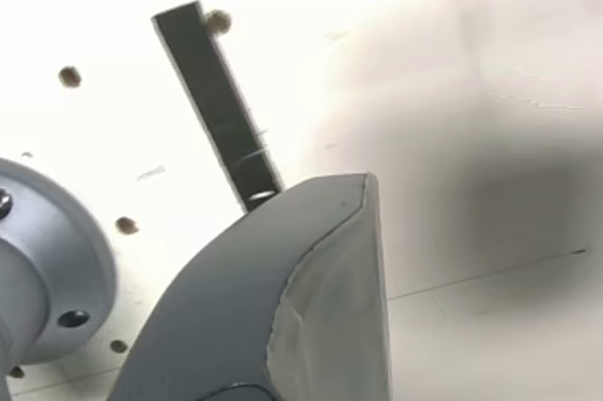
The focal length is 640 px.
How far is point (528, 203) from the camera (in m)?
0.278
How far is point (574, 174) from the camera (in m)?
0.271
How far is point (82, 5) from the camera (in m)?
0.236
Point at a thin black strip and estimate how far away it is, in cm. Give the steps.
Location: (195, 54)
Endpoints: (198, 115), (238, 96)
Apparent size = √((238 - 198)² + (115 - 96)²) = 44 px
Real size ≈ 1.8 cm
Distance from the camera = focal length × real size / apparent size = 640 × 1.8 / 44 = 26.2 cm
